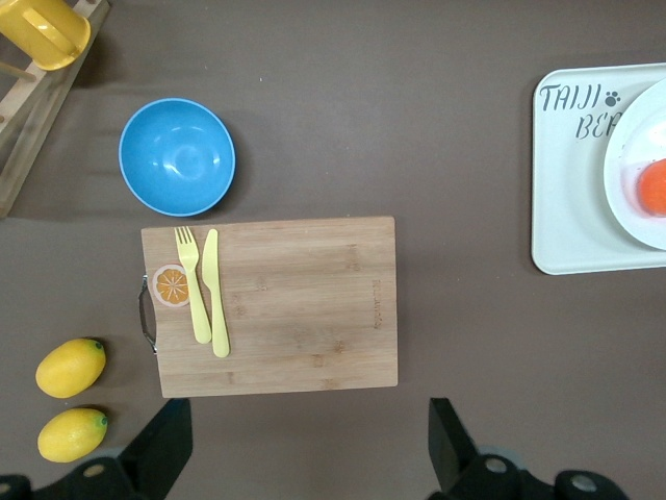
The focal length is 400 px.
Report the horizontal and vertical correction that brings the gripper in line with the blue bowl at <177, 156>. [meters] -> You'd go 0.189m to the left and 0.154m up.
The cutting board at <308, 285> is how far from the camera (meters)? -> 0.536m, roughly.
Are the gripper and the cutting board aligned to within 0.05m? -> yep
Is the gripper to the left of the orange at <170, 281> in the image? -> nope
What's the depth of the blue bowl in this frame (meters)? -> 0.502m from the camera.
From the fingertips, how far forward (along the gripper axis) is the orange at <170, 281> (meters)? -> 0.364m more.
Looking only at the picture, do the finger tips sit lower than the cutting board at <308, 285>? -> Yep.
